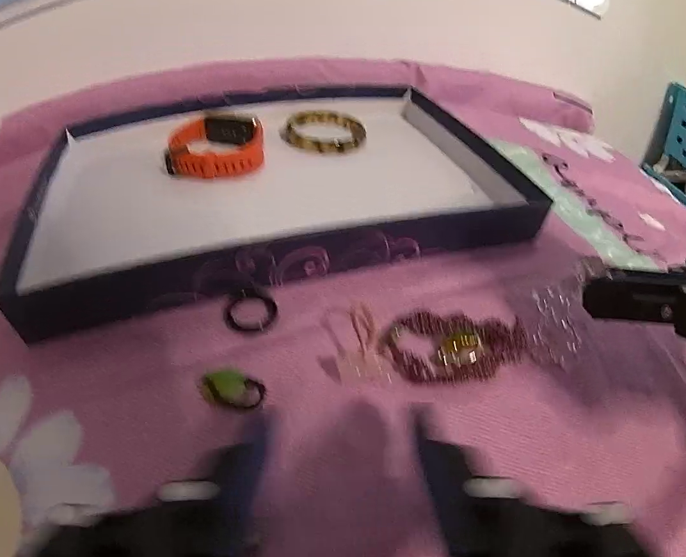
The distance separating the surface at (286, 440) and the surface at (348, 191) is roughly 0.16 metres.
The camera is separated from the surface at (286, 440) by 0.13 metres.
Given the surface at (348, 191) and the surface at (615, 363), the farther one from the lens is the surface at (348, 191).
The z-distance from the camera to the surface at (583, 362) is 0.16 metres.
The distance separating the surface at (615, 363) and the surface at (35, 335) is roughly 0.28 metres.
